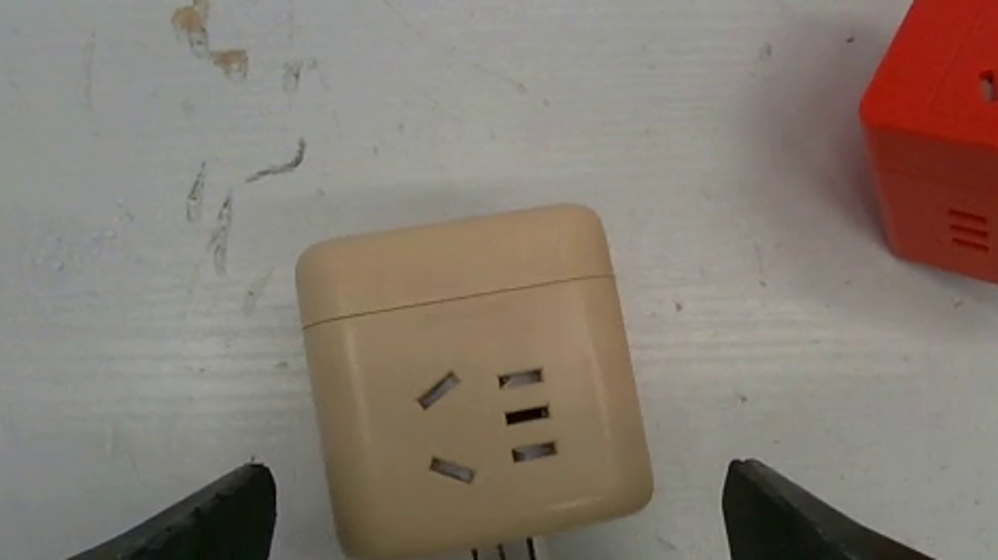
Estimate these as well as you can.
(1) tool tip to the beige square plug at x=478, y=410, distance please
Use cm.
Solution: The fingertips are 1.6 cm from the beige square plug at x=478, y=410.
